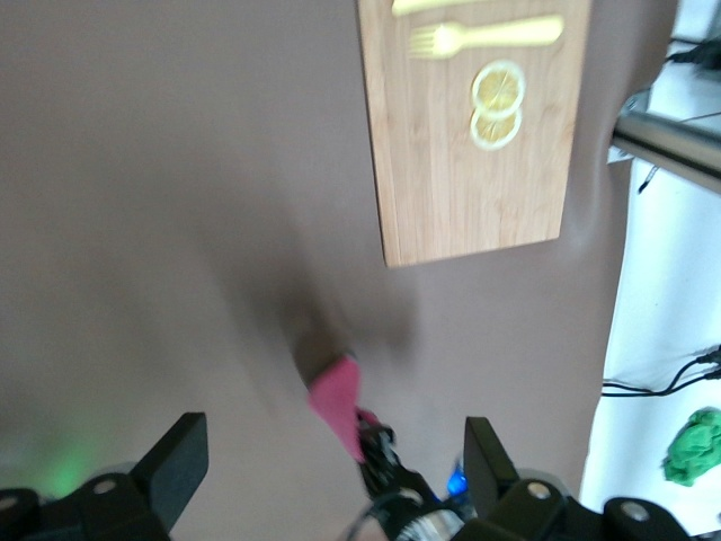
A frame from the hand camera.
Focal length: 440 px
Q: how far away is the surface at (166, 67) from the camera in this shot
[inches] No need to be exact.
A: About 17 in
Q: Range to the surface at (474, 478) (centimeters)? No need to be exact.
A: About 14 cm
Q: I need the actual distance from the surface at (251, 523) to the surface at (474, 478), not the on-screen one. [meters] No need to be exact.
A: About 0.88 m
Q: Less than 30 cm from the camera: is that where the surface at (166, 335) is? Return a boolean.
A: False
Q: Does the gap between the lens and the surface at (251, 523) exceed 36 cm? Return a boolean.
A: True
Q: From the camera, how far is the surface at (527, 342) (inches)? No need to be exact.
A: About 28 in
